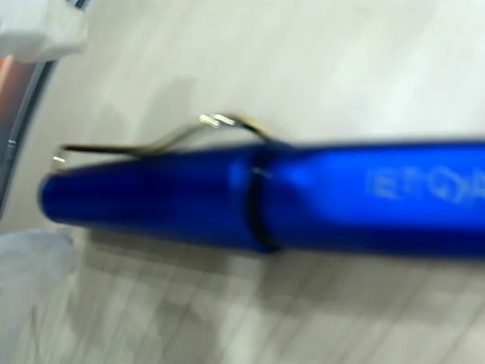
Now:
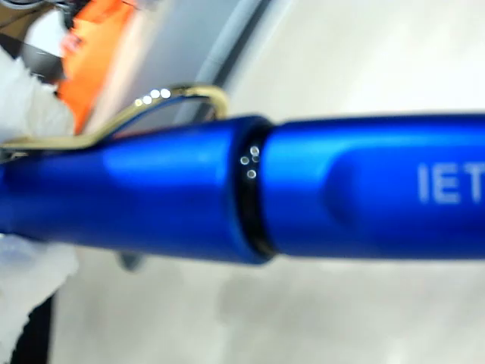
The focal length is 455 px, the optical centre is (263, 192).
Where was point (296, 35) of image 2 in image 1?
out of view
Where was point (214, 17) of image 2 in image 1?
out of view
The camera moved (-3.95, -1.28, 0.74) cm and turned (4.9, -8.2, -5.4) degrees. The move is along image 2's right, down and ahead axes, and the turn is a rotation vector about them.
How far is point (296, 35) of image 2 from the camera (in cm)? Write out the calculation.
In image 1: out of view, so can't triangulate
Depth by eye ≈ 14.0 cm
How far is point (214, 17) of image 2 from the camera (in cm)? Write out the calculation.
In image 1: out of view, so can't triangulate
Depth by eye ≈ 18.8 cm
